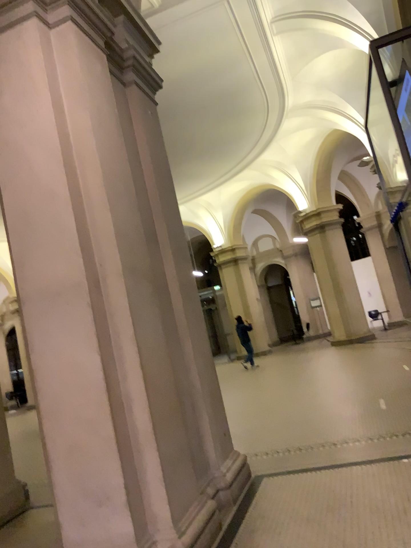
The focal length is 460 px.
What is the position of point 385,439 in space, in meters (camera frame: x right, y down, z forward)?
(1.86, 1.75, 4.69)

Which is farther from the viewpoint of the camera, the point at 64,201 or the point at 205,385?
the point at 205,385

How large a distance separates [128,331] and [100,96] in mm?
1844

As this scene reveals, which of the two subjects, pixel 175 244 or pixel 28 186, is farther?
pixel 175 244

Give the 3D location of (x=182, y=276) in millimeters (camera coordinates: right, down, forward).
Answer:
(-212, 76, 4305)

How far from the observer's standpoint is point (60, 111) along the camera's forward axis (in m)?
3.25

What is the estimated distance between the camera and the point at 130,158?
385 cm

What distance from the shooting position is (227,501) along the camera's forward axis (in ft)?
11.7

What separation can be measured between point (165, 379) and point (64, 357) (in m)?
0.75

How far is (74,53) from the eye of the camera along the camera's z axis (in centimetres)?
338

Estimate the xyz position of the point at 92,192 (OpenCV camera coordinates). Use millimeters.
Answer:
(-799, -536, 3248)

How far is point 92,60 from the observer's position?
3.55m

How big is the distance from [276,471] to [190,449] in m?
1.28

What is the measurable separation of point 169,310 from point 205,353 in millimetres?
736

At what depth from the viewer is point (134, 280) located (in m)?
3.27

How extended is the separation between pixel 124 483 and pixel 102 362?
799 millimetres

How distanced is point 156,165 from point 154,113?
70 centimetres

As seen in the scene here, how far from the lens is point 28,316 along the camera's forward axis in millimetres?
3158

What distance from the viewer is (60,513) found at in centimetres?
297

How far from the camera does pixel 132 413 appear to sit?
3.00m
